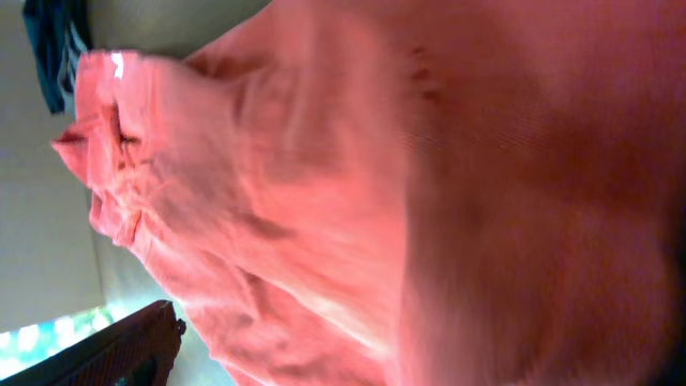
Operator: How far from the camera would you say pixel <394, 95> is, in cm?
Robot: ~10.8 centimetres
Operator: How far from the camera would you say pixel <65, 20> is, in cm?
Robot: ~51.6 centimetres
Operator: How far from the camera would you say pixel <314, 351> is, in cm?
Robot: ~16.4 centimetres
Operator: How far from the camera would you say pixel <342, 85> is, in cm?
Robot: ~12.7 centimetres
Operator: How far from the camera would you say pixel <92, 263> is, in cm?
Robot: ~96.2 centimetres
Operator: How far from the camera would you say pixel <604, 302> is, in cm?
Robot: ~7.5 centimetres
